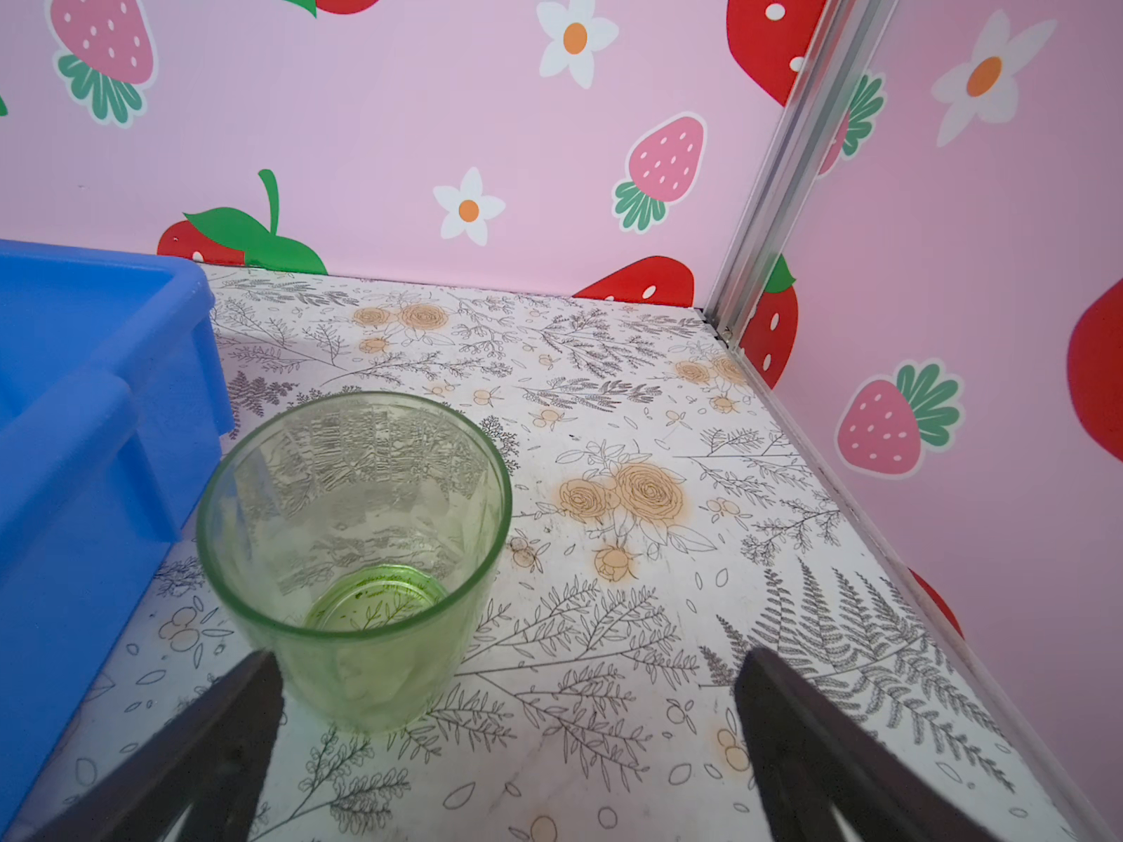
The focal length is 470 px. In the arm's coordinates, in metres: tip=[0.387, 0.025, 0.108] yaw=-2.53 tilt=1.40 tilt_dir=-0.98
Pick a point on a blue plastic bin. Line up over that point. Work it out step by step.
Blue plastic bin: at (37, 410)
Going straight down, the gripper lands at: (466, 834)
Offset right in the picture: about -0.129 m
Offset up in the picture: about 0.059 m
Picture right, in the arm's axes = (cos(yaw), sin(yaw)) = (cos(-2.53), sin(-2.53)) = (-0.819, -0.574)
Picture up, in the arm's axes = (-sin(yaw), cos(yaw)) = (0.574, -0.819)
Move = offset right * picture right + offset up * picture up = -0.129 * (-0.819, -0.574) + 0.059 * (0.574, -0.819) = (0.140, 0.026) m
Goal = tip + move = (0.387, 0.025) + (0.140, 0.026) = (0.527, 0.051) m
Distance to move = sqrt(0.140^2 + 0.026^2) = 0.142 m
Lined up to begin with (within 0.02 m)? 0.142 >= 0.02, so no
